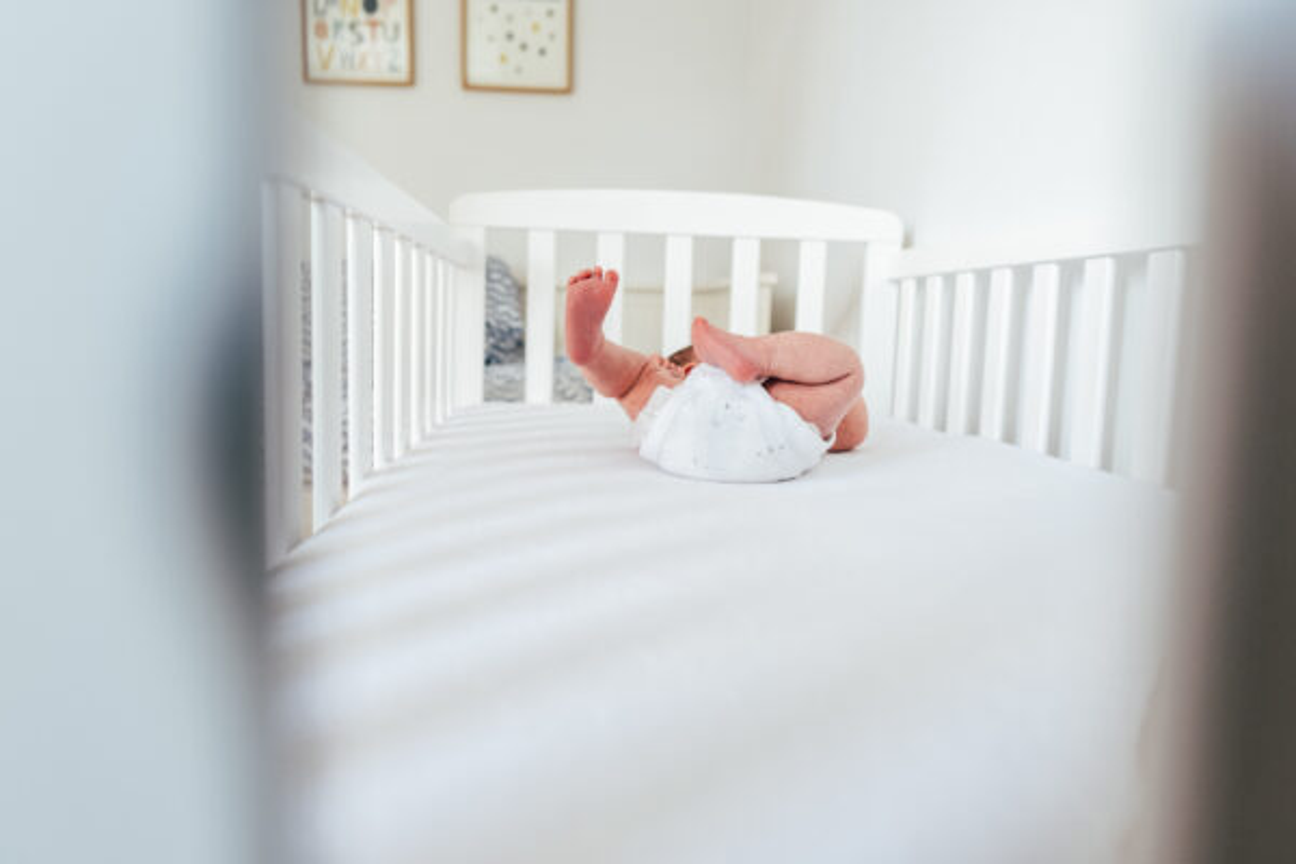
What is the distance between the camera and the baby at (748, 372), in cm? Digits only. 92.4
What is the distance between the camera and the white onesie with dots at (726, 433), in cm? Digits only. 89.1
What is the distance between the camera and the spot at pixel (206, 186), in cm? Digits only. 27.8
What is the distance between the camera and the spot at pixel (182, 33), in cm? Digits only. 27.4
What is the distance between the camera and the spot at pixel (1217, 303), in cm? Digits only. 29.3
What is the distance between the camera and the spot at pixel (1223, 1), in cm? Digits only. 29.3
